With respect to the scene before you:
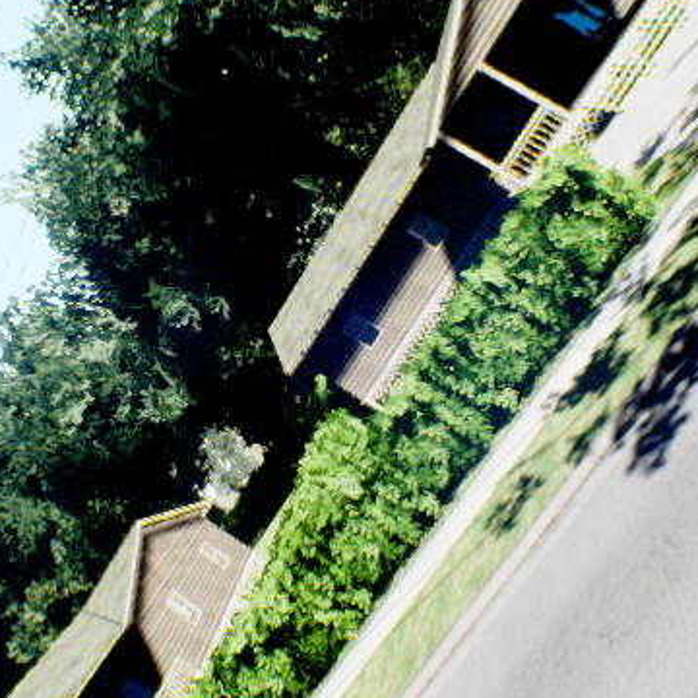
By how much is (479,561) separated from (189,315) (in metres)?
31.5

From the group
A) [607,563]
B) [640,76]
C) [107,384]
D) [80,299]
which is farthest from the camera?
[107,384]

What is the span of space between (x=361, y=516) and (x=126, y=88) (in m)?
34.3

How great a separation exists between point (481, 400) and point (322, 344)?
51.8ft

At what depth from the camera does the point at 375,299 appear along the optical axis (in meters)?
27.2

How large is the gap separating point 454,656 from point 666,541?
3.69 metres

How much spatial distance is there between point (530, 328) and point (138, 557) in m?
22.1

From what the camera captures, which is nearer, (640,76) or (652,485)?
(652,485)

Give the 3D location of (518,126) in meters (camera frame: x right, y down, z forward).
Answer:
(6.65, -9.03, 26.00)

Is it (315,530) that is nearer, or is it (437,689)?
(437,689)

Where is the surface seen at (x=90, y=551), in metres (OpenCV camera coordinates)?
(-23.85, 18.48, 54.55)

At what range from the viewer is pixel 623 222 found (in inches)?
459

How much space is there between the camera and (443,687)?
28.2ft

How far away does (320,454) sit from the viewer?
69.9ft

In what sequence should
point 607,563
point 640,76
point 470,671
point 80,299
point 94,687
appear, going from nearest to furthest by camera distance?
point 607,563, point 470,671, point 640,76, point 94,687, point 80,299

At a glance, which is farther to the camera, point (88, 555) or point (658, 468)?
point (88, 555)

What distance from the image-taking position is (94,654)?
21251mm

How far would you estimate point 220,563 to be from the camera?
3399 centimetres

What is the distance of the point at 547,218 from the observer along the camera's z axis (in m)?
11.8

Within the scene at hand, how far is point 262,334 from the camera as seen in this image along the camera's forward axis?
43404 millimetres

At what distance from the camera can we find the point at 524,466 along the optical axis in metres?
10.2

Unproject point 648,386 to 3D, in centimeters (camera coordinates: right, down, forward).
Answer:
(365, 45, 836)

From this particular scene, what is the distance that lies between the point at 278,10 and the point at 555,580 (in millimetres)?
36350
